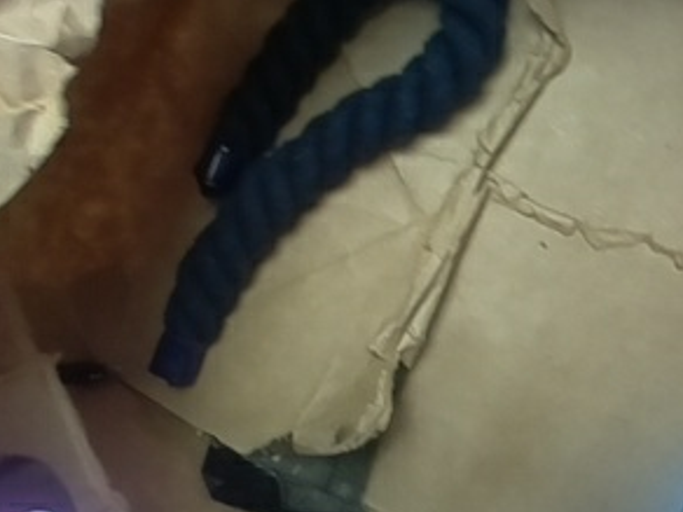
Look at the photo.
Work out how far the point at (613, 38) is from the camera's viewpoint.
(A) 19 cm
(B) 39 cm
(C) 9 cm
(D) 5 cm
(A)

How far does the camera sit from the point at (305, 450)?
(A) 41 cm
(B) 19 cm
(B)

How far off is the point at (574, 206) from whoever took this picture?
(A) 20 cm
(B) 11 cm
(A)

Looking from the camera, how much further away is the point at (263, 396) than the point at (681, 372)?
(A) 3 cm
(B) 5 cm
(A)

